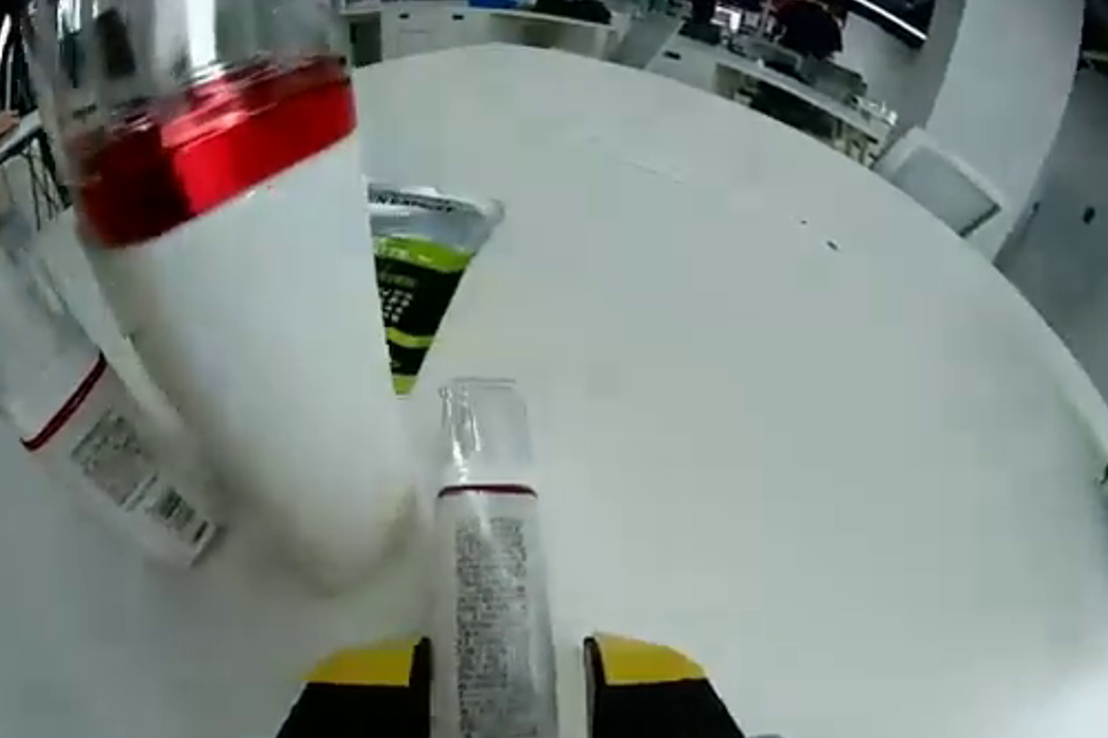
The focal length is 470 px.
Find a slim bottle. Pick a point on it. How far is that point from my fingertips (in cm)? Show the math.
Where the fingertips would meet: pixel (547, 625), depth ≈ 12.8 cm
Slim bottle: pixel (494, 644), depth ≈ 9.8 cm
Forward = object depth − fingertip depth = 9.8 − 12.8 = -3.0 cm
Right of the fingertips ≈ -1.4 cm
Down from the fingertips ≈ -0.8 cm
Distance = √(forward² + right² + down²) = √((-3.0)² + (-1.4)² + (-0.8)²) = 3.4 cm
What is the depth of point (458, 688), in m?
0.092
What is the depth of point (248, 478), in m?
0.084
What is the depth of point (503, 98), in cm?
43.2
